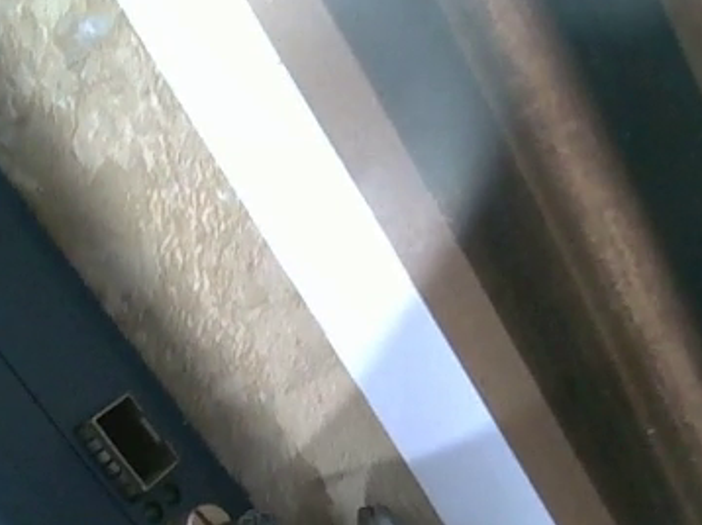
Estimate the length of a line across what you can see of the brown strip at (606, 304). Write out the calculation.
Actual size ≈ 1.4 cm
Edge pixels: (566, 323), (669, 275)
Size in pixels = √((669 − 566)² + (323 − 275)²) = 114 px
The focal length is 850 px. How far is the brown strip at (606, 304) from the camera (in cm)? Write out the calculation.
Distance = focal length × actual size / size in pixels = 850 × 1.4 / 114 = 10.4 cm
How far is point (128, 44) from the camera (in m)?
0.127
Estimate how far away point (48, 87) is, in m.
0.137
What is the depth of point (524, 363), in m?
0.118
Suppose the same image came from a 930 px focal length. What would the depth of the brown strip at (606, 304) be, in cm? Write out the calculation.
Distance = focal length × actual size / size in pixels = 930 × 1.4 / 114 = 11.4 cm
